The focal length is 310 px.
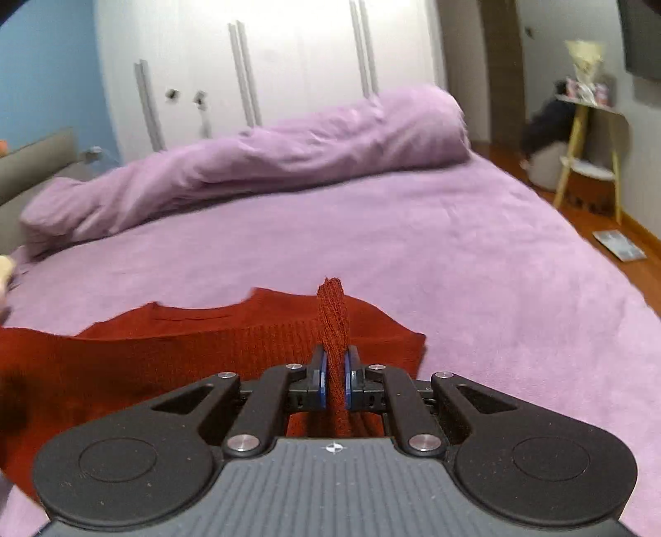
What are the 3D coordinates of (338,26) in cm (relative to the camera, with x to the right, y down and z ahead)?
(3.0, -159.4, 144.8)

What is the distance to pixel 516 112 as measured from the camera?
7.595 feet

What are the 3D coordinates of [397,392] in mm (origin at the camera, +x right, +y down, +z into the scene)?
(18, 31, 80)

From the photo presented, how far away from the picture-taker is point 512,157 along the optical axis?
2.408 meters

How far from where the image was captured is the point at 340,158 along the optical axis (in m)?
0.686

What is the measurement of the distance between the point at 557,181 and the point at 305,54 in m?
1.802

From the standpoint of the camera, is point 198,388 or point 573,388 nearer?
point 198,388

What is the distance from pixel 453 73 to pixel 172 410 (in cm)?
384.7

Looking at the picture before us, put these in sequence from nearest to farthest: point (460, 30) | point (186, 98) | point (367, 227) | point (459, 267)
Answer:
point (459, 267) < point (367, 227) < point (186, 98) < point (460, 30)

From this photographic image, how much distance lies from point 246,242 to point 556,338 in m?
0.476

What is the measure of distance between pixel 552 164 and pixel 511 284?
74.08 inches

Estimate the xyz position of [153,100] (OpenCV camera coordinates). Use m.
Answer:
(-1.343, -1.334, 1.704)

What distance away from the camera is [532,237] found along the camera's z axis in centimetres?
37.5

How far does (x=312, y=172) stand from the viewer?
0.696m

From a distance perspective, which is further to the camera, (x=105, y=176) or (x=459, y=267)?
(x=105, y=176)

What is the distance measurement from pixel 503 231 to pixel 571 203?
171.6 centimetres

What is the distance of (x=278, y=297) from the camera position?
34.8cm

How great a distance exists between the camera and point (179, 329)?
33.5 cm

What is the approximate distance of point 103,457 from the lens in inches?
1.61

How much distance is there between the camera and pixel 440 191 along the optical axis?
556mm

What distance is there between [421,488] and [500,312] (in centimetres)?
28.0

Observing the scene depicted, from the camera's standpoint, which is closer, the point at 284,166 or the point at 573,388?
the point at 573,388

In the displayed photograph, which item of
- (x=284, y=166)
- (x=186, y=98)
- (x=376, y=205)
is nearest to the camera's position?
(x=376, y=205)
